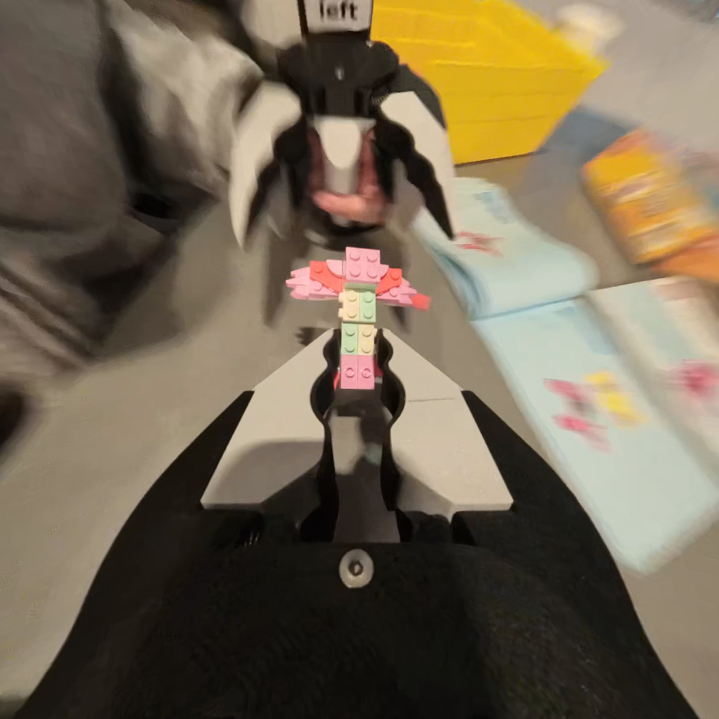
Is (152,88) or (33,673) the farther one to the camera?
(152,88)

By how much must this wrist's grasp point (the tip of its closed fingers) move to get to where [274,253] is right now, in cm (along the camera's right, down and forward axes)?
(-6.9, -7.3, 9.3)

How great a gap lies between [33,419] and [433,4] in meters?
0.605

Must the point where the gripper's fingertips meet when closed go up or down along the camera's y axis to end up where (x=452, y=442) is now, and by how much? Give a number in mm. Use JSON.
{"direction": "down", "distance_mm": 35}

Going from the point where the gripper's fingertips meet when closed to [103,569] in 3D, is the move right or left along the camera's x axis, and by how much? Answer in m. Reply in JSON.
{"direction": "left", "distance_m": 0.045}

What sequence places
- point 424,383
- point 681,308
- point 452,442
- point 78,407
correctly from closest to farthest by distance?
1. point 452,442
2. point 424,383
3. point 78,407
4. point 681,308

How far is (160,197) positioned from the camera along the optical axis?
0.866 feet

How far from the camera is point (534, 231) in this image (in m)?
0.347

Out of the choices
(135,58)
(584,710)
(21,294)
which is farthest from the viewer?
(135,58)

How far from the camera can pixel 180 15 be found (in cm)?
21.3

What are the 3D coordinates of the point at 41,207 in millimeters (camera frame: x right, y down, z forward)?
(-155, -74, 147)

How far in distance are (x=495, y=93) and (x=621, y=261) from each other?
0.779 feet

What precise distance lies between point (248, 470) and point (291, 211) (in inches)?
7.06

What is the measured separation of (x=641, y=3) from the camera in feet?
5.941

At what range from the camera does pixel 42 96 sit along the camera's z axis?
14.1cm

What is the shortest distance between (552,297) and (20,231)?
36.4cm

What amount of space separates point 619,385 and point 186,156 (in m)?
0.411

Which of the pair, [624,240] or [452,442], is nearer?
[452,442]

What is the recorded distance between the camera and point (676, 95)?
6.887ft

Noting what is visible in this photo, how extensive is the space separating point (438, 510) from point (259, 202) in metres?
0.147

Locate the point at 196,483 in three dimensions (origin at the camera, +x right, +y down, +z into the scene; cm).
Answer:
(-3.7, 2.8, 6.8)

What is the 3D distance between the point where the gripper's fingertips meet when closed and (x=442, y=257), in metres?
0.171

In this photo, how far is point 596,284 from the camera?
1.069 ft

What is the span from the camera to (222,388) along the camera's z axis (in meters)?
0.186

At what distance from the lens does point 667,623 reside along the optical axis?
181mm

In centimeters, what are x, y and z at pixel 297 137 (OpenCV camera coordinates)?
(-3.4, -12.2, 16.6)

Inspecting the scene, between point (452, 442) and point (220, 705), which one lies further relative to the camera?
point (452, 442)
